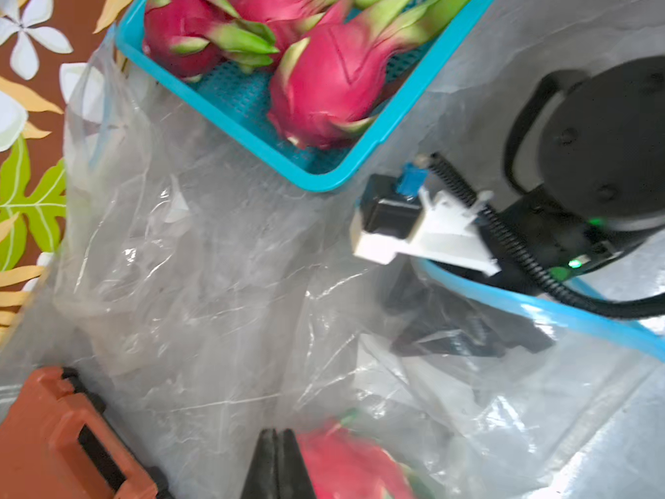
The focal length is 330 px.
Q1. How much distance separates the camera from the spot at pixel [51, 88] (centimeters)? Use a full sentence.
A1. In this image, the depth of the spot at pixel [51, 88] is roughly 37.9cm.

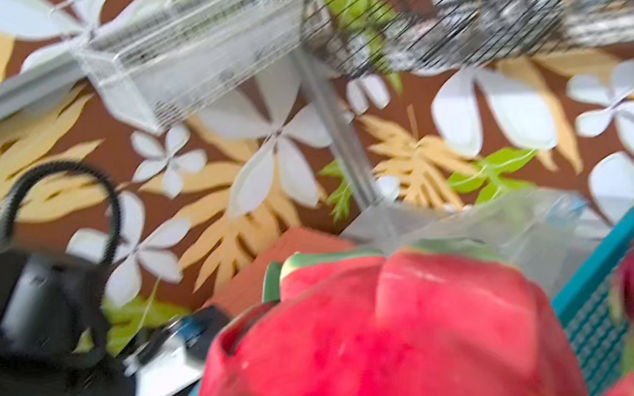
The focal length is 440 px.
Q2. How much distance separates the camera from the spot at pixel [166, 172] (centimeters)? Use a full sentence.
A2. In this image, the depth of the spot at pixel [166, 172] is roughly 69.3cm.

